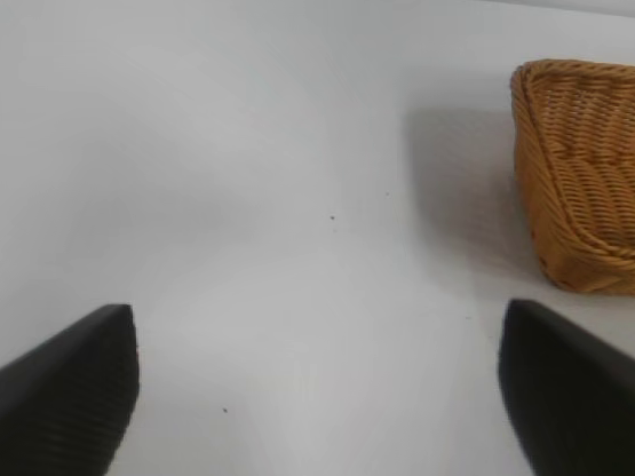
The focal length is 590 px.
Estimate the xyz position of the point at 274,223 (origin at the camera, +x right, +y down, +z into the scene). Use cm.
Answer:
(-3.4, -1.1, 46.1)

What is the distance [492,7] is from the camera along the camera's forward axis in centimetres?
67.2

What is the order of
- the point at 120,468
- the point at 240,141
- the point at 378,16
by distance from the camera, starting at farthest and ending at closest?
the point at 378,16
the point at 240,141
the point at 120,468

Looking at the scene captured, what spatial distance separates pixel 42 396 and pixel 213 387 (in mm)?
307

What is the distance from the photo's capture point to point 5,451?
77 millimetres

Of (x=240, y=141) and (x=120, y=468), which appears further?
(x=240, y=141)

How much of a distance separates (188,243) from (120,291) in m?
0.059

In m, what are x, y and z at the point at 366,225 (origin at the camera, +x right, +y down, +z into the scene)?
(0.038, -0.009, 0.467)

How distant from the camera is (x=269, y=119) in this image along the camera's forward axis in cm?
52.9

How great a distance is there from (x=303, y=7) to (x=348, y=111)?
0.548ft

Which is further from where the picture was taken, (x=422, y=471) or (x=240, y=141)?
(x=240, y=141)

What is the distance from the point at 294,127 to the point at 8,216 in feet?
0.778

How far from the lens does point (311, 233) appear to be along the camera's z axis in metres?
0.458

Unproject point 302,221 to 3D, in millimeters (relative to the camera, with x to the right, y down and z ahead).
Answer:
(-12, -13, 465)

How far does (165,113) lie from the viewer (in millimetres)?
522

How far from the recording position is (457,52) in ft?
2.019

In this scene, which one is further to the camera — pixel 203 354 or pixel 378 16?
pixel 378 16

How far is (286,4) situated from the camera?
0.639m

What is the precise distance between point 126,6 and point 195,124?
7.34 inches

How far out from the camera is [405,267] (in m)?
0.447

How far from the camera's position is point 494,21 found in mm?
656

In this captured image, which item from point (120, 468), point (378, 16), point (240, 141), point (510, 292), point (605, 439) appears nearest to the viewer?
point (605, 439)

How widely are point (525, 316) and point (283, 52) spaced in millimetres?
522
